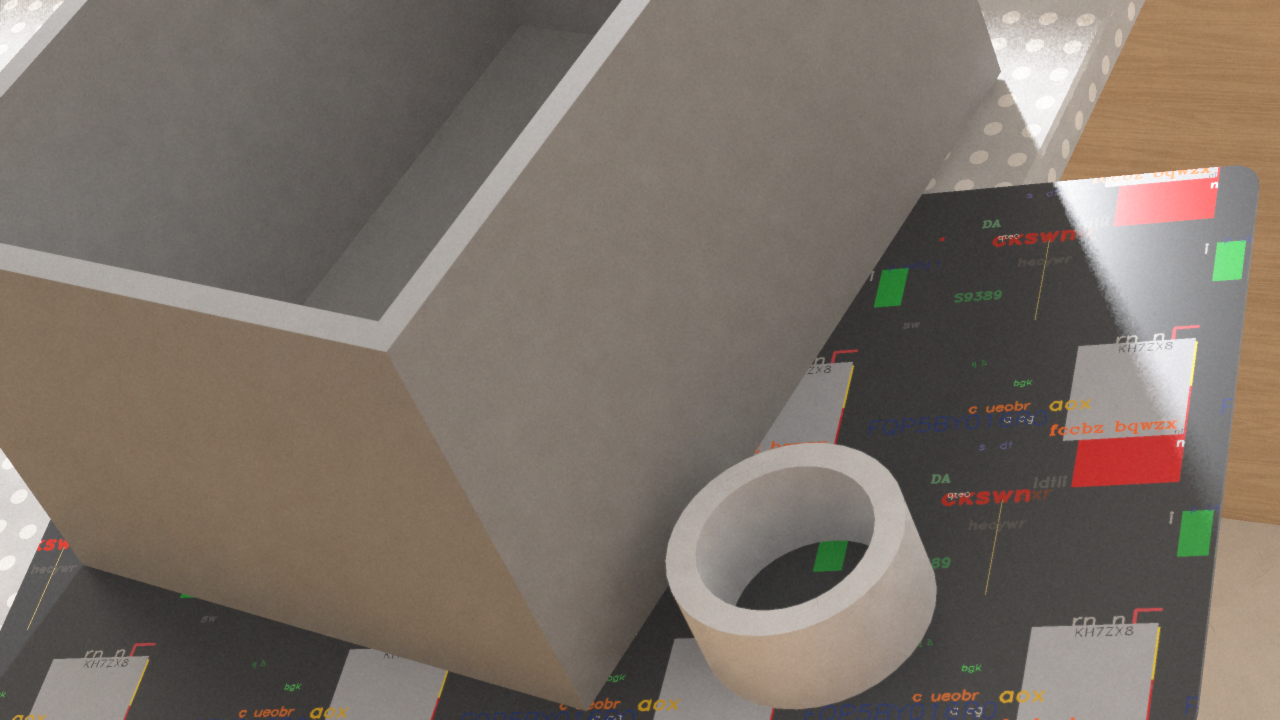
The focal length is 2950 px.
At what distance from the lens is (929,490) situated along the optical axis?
1255 millimetres

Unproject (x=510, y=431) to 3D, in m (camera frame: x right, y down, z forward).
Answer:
(-0.051, 0.028, 1.157)

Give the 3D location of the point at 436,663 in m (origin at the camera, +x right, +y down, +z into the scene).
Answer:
(-0.088, 0.131, 1.275)

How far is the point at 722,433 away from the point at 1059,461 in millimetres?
147

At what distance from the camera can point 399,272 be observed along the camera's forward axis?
147.2 cm

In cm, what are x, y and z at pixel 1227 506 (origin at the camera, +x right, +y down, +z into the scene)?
(40.7, 10.1, 204.4)

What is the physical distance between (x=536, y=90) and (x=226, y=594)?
34.5cm

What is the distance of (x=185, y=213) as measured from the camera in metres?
1.40

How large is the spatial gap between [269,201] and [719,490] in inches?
13.15

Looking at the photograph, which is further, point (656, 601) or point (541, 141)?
point (656, 601)

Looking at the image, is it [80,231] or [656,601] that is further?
[80,231]

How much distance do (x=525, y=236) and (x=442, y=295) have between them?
0.171 ft

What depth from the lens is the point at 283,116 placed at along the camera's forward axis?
1.45 metres

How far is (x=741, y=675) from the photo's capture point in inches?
46.95

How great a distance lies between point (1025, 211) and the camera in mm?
1356

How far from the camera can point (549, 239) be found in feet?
3.80

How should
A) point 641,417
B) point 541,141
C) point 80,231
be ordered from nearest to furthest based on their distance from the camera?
1. point 541,141
2. point 641,417
3. point 80,231

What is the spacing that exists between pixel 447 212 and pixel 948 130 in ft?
0.86

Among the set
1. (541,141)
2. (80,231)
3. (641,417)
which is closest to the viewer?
(541,141)

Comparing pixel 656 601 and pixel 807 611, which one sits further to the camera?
pixel 656 601

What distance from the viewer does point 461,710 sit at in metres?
1.26

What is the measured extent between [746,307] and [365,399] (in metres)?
0.22

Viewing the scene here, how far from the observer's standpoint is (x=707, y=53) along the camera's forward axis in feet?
4.02
